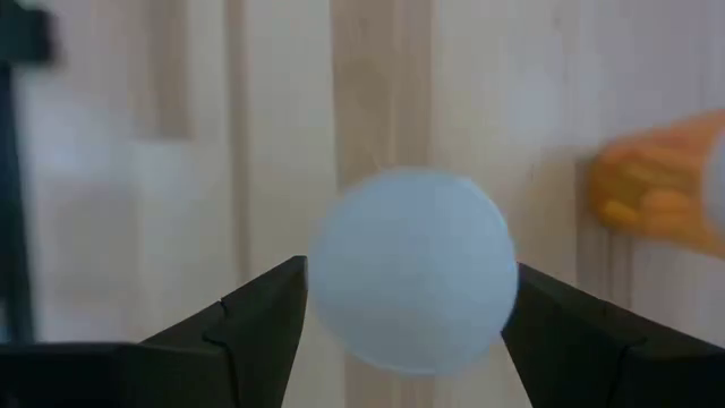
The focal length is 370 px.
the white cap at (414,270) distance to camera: 0.085m
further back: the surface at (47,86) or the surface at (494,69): the surface at (47,86)
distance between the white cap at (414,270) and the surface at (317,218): 0.076m
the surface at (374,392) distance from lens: 0.154m
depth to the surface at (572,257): 0.143m
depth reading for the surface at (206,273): 0.161m
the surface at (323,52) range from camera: 0.152m
